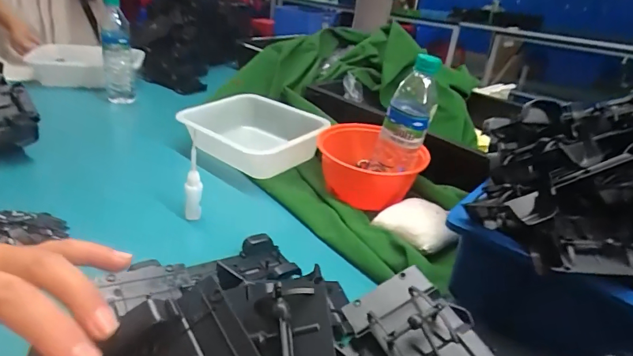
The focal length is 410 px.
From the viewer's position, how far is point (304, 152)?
2.211ft

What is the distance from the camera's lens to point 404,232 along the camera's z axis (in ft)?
1.681

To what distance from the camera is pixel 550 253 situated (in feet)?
1.084

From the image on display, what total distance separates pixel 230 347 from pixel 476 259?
26.2 centimetres

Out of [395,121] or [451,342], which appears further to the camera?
[395,121]

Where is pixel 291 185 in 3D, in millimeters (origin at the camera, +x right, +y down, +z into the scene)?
(-41, 12, 659)

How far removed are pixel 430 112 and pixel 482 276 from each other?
254mm

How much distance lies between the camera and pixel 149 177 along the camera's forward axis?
2.567 feet

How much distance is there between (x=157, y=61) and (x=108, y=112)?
20.3 centimetres

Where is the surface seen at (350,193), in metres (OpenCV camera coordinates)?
(0.057, 0.025, 0.673)

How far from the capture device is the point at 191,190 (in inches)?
20.72

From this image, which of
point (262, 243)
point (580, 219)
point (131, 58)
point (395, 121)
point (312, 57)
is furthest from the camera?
point (312, 57)

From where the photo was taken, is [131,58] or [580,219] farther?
[131,58]

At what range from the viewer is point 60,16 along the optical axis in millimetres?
1067

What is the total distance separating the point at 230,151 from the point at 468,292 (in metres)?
0.485

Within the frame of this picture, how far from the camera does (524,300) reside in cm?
35.7

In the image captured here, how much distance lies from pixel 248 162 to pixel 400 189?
11.30 inches

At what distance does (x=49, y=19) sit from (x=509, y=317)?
1253mm

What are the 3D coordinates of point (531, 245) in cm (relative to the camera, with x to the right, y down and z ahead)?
(18.4, 5.8, 35.0)

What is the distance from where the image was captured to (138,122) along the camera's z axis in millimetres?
857

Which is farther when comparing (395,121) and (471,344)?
(395,121)

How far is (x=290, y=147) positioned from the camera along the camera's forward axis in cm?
65.4

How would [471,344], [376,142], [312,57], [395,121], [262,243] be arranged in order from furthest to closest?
[312,57], [376,142], [395,121], [262,243], [471,344]
